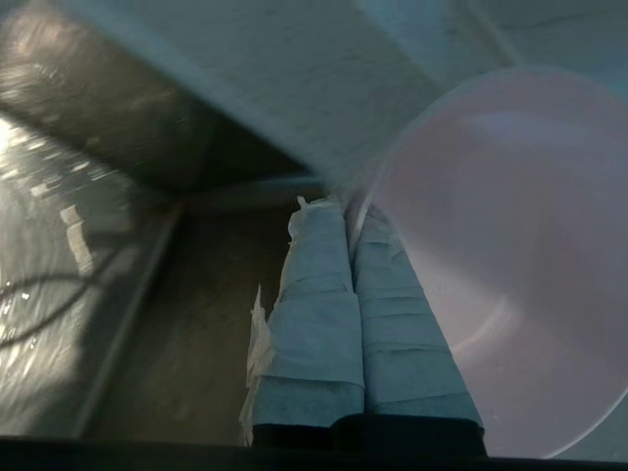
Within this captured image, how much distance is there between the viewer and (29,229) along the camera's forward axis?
36.0 cm

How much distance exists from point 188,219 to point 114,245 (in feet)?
0.24

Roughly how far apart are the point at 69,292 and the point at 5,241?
67mm

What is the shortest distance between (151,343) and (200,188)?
14.6 centimetres

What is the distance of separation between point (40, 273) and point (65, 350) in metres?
0.07

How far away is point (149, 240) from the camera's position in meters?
0.42

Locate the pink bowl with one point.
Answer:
(530, 248)

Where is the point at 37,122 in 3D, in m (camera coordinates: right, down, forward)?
(-0.228, -0.094, 0.343)

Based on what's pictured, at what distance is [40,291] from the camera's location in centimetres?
36.7

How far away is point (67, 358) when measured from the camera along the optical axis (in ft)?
1.25

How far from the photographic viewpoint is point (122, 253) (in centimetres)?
40.4

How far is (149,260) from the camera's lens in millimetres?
417

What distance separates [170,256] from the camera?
0.41 metres

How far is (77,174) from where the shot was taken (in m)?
0.38

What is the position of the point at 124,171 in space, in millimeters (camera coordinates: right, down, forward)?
(-179, -60, 396)
